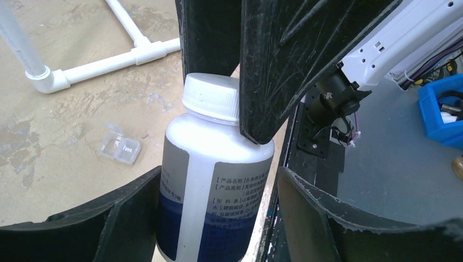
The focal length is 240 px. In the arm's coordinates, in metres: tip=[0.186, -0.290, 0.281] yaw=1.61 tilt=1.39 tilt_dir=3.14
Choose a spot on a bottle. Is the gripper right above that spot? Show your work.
Bottle: at (216, 165)
Spot straight below the gripper: (222, 171)
Error right in the image ≈ -0.013 m
Error up in the image ≈ -0.021 m, after correcting for the viewing angle (in raw pixels, the point is above the landing spot)
Image right, in the arm's axes = (cos(yaw), sin(yaw)) = (cos(1.61), sin(1.61)) = (-0.039, 0.999)
Image up, in the arm's axes = (-sin(yaw), cos(yaw)) = (-0.999, -0.039)
Move = error right × image right + error up × image up = -0.013 × (-0.039, 0.999) + (-0.021) × (-0.999, -0.039) = (0.021, -0.012) m
Target = tip + move = (0.186, -0.290) + (0.021, -0.012) = (0.207, -0.302) m
Distance to move = √(0.021² + (-0.012)²) = 0.024 m
Lined up (within 0.02 m)? 0.024 ≥ 0.02, so no
